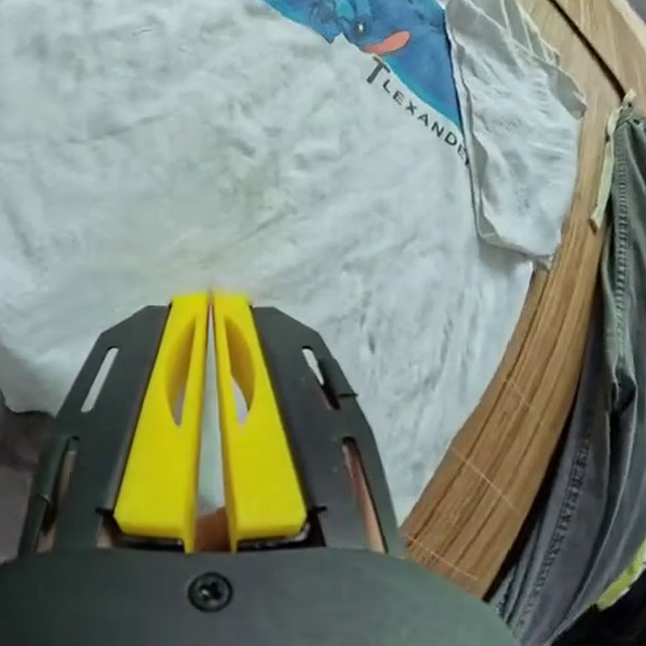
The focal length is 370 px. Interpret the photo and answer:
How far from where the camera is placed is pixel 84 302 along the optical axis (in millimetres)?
153

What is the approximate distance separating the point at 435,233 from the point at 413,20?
19.6 cm

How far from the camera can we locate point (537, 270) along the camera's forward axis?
0.993 feet

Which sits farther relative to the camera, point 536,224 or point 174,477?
point 536,224

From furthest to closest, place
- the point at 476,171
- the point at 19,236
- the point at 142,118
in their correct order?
the point at 476,171, the point at 142,118, the point at 19,236

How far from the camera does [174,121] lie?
17.0cm

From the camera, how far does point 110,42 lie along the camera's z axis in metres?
0.154

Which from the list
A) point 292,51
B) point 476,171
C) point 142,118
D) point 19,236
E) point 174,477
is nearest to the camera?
point 174,477

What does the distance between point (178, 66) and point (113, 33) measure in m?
0.051

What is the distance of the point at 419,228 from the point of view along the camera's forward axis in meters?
0.238

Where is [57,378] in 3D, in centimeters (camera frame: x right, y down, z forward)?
(-12.8, 2.9, 14.5)

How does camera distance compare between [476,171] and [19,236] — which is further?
[476,171]

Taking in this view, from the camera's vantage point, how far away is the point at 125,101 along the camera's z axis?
0.159 meters

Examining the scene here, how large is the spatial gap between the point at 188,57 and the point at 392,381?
23.1 centimetres

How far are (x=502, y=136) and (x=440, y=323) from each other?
17.6 cm

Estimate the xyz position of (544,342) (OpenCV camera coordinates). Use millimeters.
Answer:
(198, 17, 302)

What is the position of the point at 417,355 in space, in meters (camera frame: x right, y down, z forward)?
(0.060, 0.020, 0.232)

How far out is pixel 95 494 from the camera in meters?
0.054

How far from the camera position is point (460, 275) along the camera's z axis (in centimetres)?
25.0

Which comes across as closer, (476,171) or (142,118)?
(142,118)

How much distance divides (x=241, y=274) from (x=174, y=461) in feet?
0.444

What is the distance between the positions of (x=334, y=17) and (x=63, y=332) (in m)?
0.278

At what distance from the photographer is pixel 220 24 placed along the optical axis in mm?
181
